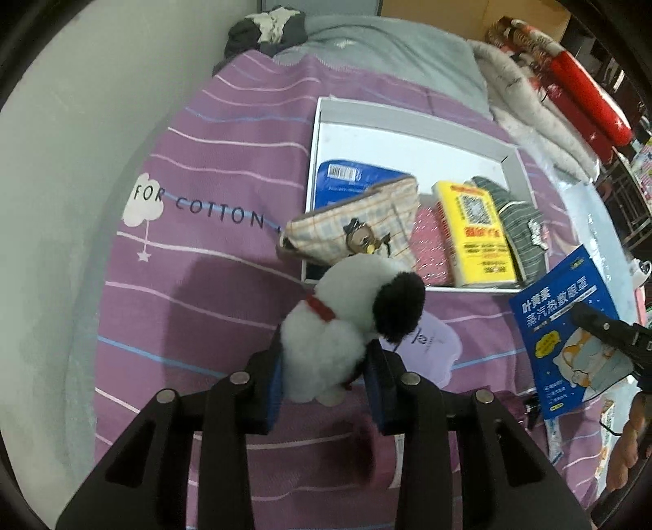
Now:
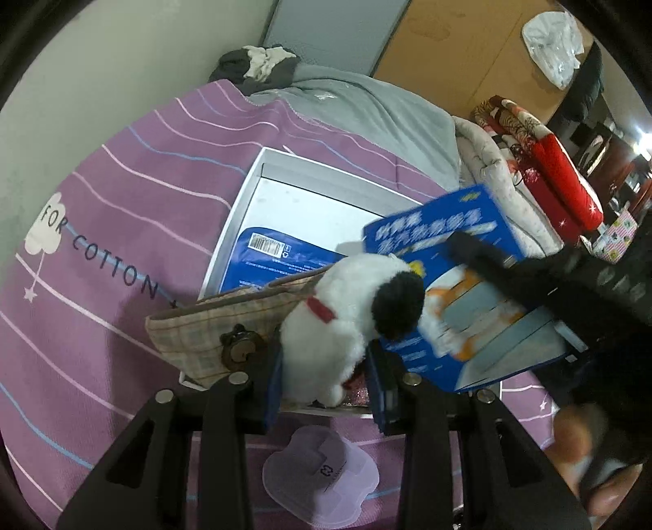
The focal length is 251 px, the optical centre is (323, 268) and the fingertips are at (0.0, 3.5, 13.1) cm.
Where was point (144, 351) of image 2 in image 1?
[262, 270]
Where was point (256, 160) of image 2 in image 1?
[317, 110]
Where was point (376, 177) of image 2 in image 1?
[413, 108]
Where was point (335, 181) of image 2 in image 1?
[382, 115]
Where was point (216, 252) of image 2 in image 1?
[309, 182]
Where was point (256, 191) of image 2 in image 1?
[320, 133]
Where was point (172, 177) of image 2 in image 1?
[246, 137]
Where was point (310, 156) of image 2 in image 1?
[354, 98]
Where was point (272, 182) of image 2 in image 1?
[330, 124]
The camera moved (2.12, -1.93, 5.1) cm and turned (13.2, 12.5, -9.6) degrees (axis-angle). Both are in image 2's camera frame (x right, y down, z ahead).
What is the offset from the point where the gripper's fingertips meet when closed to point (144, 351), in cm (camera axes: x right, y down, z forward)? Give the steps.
Match in image 1: (262, 270)
Lens distortion: too large to triangulate
Depth by eye ≈ 11.3 cm
Right of the camera ≈ -10.4 cm
Down from the camera ≈ 4.8 cm
Offset = (right, down, depth) - fingertips = (-10.4, 4.8, 11.3) - (0.0, 3.5, 13.1) = (-10.4, 1.3, -1.8) cm
Would closing now pinch that exact spot? no
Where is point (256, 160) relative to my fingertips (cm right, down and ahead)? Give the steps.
Match in image 1: (317, 110)
Lens distortion: too large to triangulate
Depth by eye ≈ 18.5 cm
Right of the camera ≈ -5.4 cm
Down from the camera ≈ -8.7 cm
Offset = (right, down, depth) - fingertips = (-5.4, -8.7, 18.5) - (0.0, 3.5, 13.1) = (-5.4, -12.2, 5.4) cm
Would closing now pinch that exact spot? no
